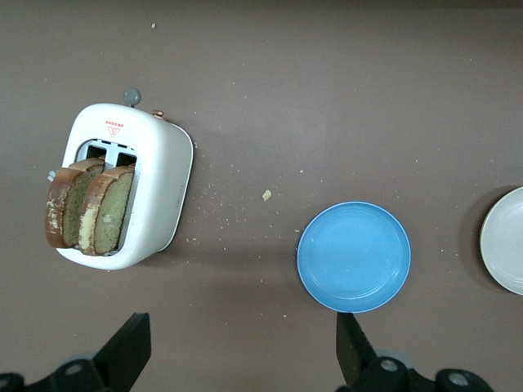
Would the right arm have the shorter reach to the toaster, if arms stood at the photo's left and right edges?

No

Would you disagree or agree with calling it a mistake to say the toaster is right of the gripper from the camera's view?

Agree

